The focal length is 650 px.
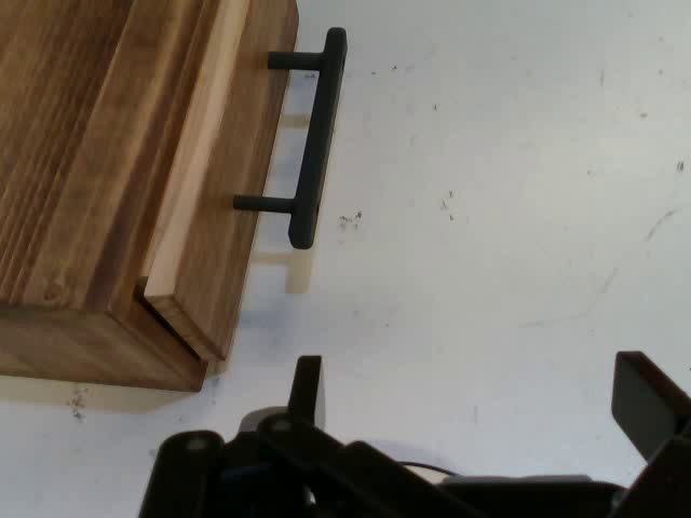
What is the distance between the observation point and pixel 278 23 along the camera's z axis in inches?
19.90

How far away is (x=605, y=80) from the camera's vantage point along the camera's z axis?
1.705 feet

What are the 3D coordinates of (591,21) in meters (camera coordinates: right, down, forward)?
(0.205, -0.199, 0.551)

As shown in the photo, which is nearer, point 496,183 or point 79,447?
point 79,447

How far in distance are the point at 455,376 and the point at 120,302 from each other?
8.35 inches

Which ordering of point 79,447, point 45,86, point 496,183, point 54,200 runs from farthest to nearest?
point 496,183
point 79,447
point 45,86
point 54,200

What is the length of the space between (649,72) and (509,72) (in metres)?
0.107

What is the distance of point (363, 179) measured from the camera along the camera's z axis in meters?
0.506

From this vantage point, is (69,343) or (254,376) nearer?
(69,343)

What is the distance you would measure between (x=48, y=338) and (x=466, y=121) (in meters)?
0.339

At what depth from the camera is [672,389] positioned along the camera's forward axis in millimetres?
146

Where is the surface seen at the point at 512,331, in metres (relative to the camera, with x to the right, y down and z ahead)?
(0.110, 0.049, 0.432)

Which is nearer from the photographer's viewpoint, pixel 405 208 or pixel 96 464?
pixel 96 464

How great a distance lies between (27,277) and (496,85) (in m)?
0.376

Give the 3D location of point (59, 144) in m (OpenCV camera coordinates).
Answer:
(-0.163, -0.065, 0.377)

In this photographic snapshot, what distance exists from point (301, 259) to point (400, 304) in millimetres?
82

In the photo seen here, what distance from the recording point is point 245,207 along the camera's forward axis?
16.90 inches

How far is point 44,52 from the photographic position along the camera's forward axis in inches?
16.28

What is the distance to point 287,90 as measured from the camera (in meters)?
0.559

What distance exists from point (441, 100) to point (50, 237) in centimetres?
32.0

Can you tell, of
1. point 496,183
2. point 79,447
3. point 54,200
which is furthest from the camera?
point 496,183

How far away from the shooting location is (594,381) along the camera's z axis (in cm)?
41.0

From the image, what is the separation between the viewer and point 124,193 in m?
0.357
